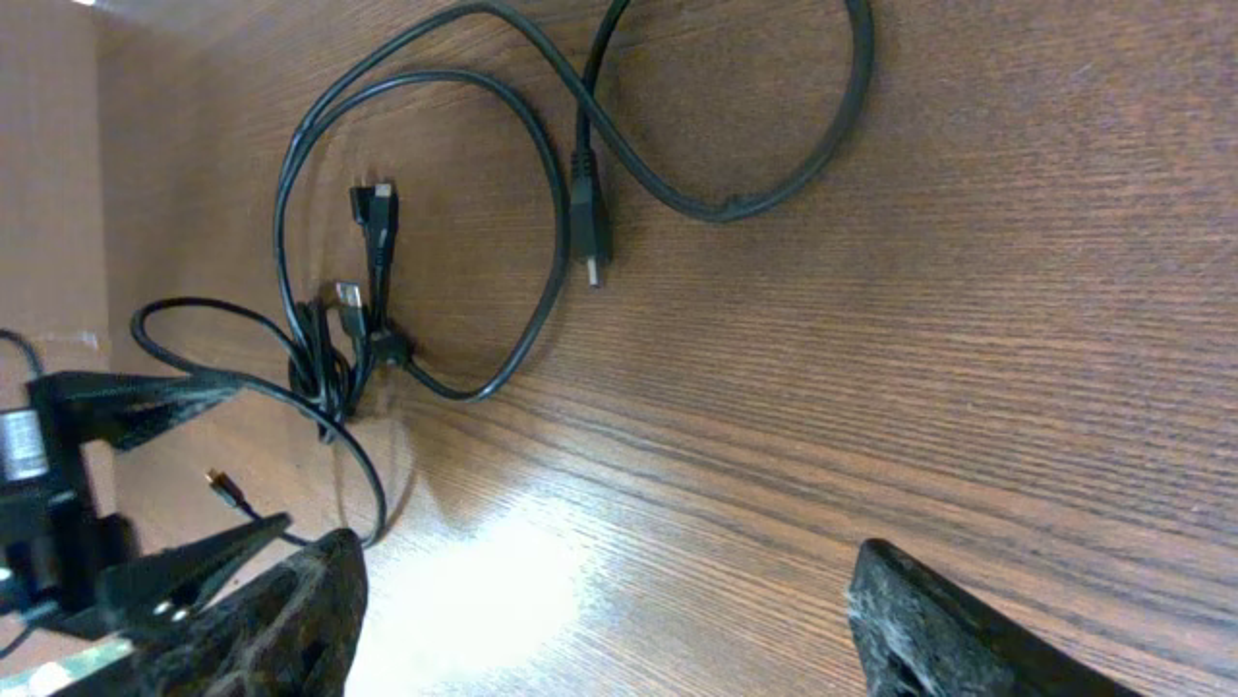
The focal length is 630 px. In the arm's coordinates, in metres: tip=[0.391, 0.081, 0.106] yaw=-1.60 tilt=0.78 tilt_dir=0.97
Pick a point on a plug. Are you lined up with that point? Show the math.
Plug: pixel (589, 237)
Going straight down, the gripper lands at: (871, 455)
Offset right in the image ≈ -0.103 m
Offset up in the image ≈ 0.071 m
Image right, in the arm's axes = (cos(yaw), sin(yaw)) = (cos(-1.60), sin(-1.60)) = (-0.029, -1.000)
Image up, in the arm's axes = (-sin(yaw), cos(yaw)) = (1.000, -0.029)
Move = offset right × image right + offset up × image up = -0.103 × (-0.029, -1.000) + 0.071 × (1.000, -0.029) = (0.074, 0.101) m
New position = tip + move = (0.391, 0.081) + (0.074, 0.101) = (0.465, 0.182) m
Distance to move = √(0.074² + 0.101²) = 0.125 m
Lined up (within 0.02 m)? 0.125 ≥ 0.02, so no
